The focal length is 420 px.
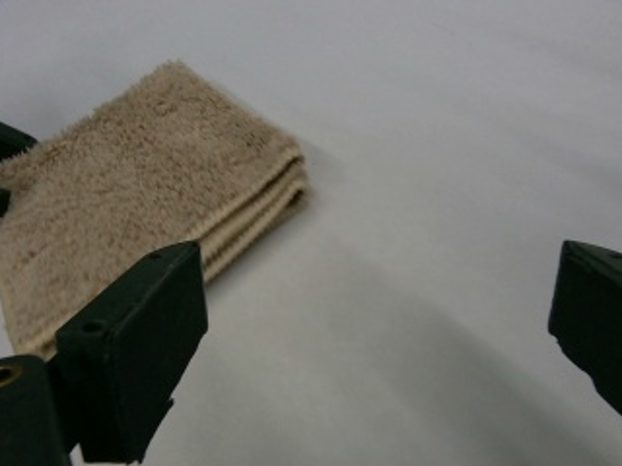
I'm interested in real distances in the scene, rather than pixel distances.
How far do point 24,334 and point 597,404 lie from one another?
0.191 meters

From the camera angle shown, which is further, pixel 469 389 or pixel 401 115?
pixel 401 115

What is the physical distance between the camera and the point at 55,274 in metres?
0.172

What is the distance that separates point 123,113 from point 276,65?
0.091 metres

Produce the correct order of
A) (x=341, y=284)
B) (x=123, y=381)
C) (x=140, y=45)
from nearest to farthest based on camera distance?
(x=123, y=381) < (x=341, y=284) < (x=140, y=45)

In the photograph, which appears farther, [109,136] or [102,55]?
[102,55]

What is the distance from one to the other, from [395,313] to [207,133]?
127 millimetres

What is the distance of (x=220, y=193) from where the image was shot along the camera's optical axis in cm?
17.7

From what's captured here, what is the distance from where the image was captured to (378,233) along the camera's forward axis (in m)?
0.171

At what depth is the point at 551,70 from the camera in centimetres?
20.3

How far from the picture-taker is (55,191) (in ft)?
0.661

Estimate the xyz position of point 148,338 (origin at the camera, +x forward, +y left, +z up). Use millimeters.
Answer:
(73, 27, -18)

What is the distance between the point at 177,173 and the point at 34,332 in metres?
0.081

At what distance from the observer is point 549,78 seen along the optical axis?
7.86 inches

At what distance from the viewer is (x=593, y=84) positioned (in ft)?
0.627

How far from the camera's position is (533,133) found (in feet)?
0.599

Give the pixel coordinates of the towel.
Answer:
(133, 195)

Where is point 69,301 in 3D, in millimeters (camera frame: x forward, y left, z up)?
(162, 89, -26)
